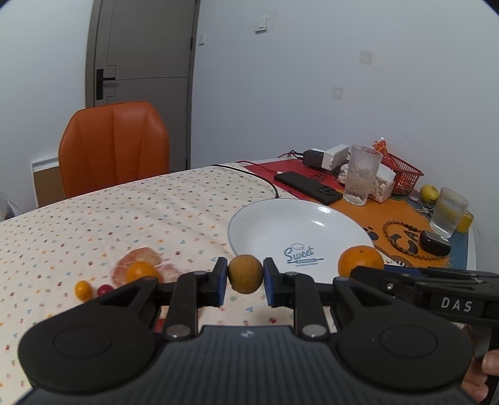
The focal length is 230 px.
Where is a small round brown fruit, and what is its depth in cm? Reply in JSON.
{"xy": [245, 273], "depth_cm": 13.7}
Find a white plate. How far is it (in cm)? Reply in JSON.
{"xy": [305, 236], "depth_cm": 35.0}
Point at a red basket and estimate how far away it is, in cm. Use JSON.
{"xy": [408, 174], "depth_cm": 53.3}
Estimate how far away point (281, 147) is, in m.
1.132
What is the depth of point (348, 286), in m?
0.089
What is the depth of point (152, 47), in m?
1.341
